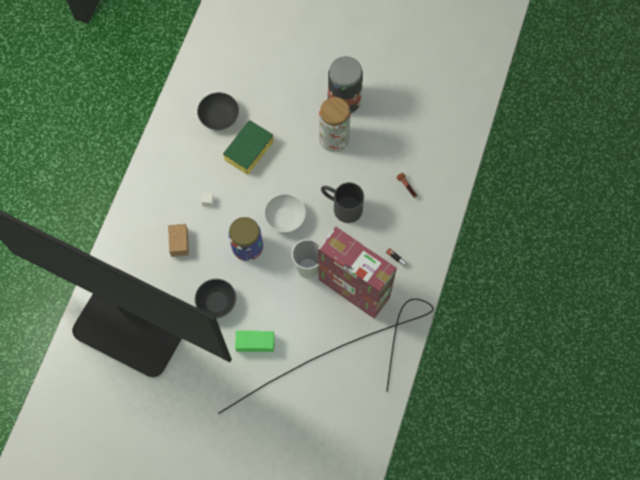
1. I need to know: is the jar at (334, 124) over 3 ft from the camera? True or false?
True.
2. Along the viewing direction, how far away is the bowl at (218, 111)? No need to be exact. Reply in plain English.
From the lens, the bowl at (218, 111) is about 7 ft away.
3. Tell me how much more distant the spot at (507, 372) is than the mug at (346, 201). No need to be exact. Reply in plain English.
Behind the mug at (346, 201), at a greater camera distance, sits the spot at (507, 372), by 2 ft.
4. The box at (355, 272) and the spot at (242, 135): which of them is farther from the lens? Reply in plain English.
Of the pair the box at (355, 272) and the spot at (242, 135), the one farther out is the spot at (242, 135).
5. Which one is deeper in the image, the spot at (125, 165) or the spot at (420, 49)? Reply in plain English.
For the spot at (420, 49) versus the spot at (125, 165), the deeper object is the spot at (125, 165).
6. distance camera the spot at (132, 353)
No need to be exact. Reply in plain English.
From the viewpoint of this photo, the spot at (132, 353) is 7 ft away.
